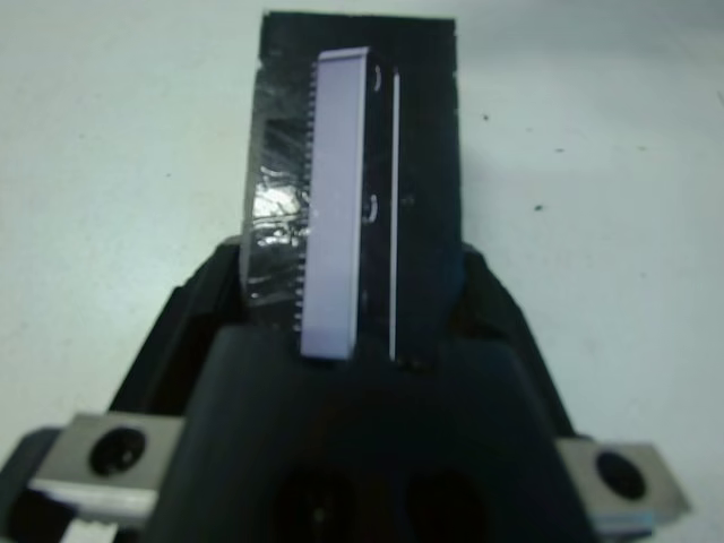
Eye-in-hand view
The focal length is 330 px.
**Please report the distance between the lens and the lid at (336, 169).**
9.6 centimeters

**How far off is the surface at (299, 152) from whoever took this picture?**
9.9 centimeters

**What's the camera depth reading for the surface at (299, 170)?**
9.8 centimeters

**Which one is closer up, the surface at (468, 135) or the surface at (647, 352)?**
the surface at (647, 352)

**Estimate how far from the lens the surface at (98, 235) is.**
13.5 centimeters

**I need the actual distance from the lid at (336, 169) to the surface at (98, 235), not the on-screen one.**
10.6 centimeters

